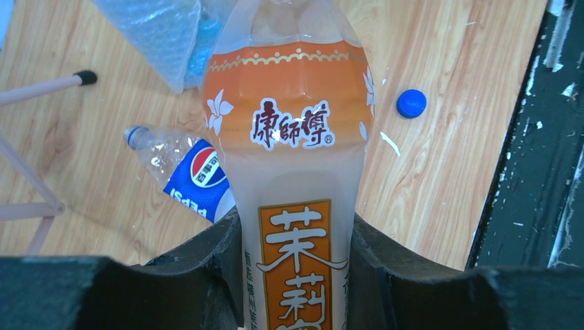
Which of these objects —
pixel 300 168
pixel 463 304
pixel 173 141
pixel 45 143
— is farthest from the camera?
pixel 45 143

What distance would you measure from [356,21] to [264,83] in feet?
1.049

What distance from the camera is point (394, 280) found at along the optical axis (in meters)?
0.053

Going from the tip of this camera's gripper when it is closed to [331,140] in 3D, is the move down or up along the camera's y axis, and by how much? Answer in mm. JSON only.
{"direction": "up", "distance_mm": 25}

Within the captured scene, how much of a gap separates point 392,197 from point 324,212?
10.28 inches

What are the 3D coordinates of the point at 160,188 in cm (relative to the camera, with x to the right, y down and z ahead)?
(-17.9, 2.7, 38.8)

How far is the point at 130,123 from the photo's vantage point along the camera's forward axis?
0.402m

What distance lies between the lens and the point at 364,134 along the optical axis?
84 mm

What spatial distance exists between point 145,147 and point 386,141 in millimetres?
282

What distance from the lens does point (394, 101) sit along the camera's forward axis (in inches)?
13.17

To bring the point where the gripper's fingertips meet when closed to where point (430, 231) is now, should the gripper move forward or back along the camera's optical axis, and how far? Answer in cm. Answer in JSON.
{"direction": "forward", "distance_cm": 17.1}

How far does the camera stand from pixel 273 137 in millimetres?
76

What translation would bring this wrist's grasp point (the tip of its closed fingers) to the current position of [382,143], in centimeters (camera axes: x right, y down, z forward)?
(9.7, -4.5, 18.6)

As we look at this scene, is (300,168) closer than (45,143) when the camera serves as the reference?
Yes

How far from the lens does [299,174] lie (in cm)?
8.1

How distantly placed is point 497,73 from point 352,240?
32.1 centimetres

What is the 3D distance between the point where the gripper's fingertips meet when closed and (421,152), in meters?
0.227

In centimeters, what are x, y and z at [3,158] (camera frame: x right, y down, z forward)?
(-44.2, -1.4, 44.3)

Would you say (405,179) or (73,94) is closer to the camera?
(405,179)

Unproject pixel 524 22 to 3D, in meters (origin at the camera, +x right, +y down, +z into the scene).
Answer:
(0.240, -0.155, 0.312)

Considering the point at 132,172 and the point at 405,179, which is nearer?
the point at 405,179

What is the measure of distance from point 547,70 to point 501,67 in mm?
44

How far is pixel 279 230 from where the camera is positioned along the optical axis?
9.0 cm

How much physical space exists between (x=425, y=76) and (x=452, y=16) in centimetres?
7.2

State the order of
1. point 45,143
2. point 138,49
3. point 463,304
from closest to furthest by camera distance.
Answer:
point 463,304 → point 138,49 → point 45,143

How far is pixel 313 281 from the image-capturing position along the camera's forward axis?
3.77 inches

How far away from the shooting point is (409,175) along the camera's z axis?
0.328 m
